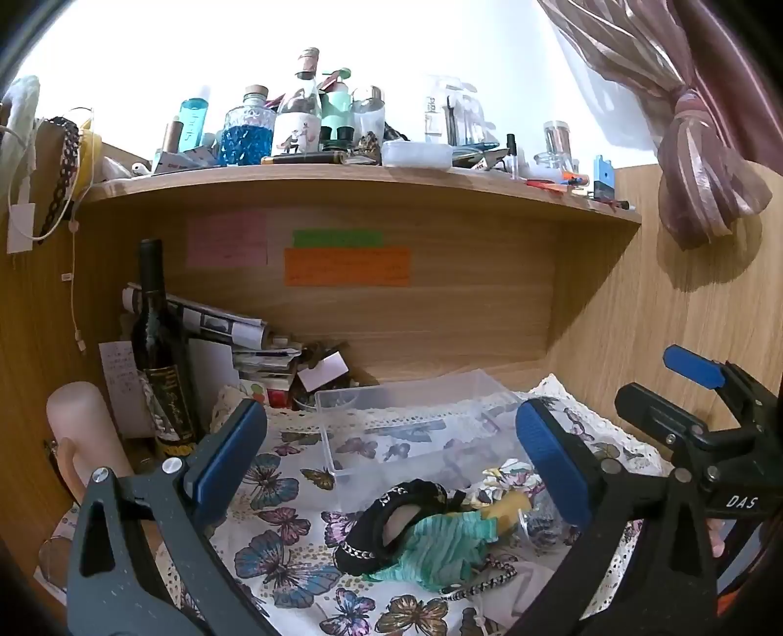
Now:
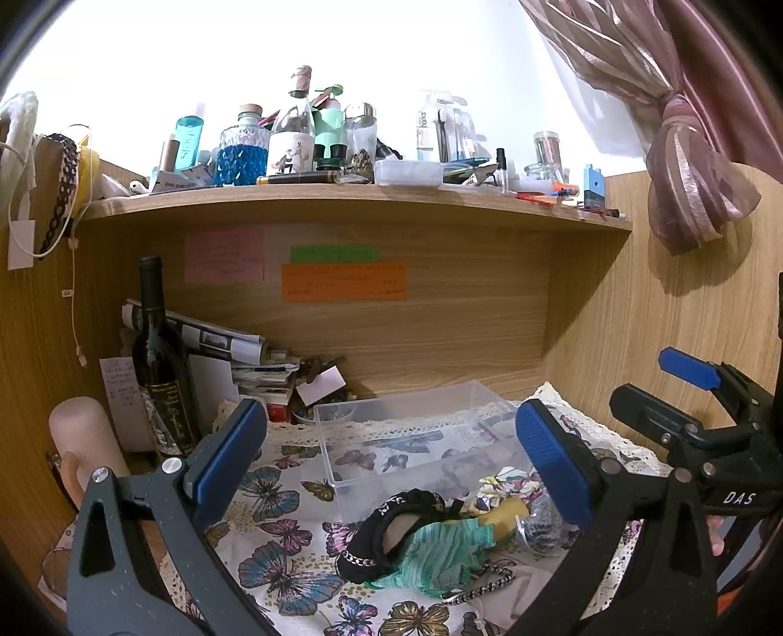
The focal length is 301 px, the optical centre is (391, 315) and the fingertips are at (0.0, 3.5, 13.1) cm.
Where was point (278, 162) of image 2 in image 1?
[283, 143]
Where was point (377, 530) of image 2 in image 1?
[377, 521]
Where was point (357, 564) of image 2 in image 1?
[356, 556]
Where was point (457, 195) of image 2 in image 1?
[466, 179]
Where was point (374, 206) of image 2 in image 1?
[380, 189]
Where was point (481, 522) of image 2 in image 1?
[483, 515]
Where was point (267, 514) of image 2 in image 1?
[266, 502]
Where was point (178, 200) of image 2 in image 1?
[180, 181]
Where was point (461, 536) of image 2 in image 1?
[463, 530]
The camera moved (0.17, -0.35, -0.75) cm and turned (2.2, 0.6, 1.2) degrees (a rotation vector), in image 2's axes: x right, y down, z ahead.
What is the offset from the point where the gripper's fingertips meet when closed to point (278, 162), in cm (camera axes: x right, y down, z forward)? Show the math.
Same point in image 1: (283, 143)
Lens distortion: too large to triangulate
Estimated depth ≈ 26.6 cm
Right of the camera ≈ -11.7 cm
Down from the camera ≈ -15.8 cm
From the fingertips = (right, down, depth) - fingertips = (-11.7, -15.8, 26.6) - (0.0, 3.5, 13.1) = (-11.7, -19.3, 13.5) cm
Between the fingers? no
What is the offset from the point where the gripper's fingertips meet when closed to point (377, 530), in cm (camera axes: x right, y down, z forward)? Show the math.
Same point in image 1: (377, 521)
Lens distortion: too large to triangulate
Estimated depth ≈ 17.4 cm
Right of the camera ≈ -1.0 cm
Down from the camera ≈ 15.2 cm
From the fingertips = (right, down, depth) - fingertips = (-1.0, 15.2, 17.4) - (0.0, 3.5, 13.1) = (-1.0, 11.7, 4.3) cm
Between the fingers? no
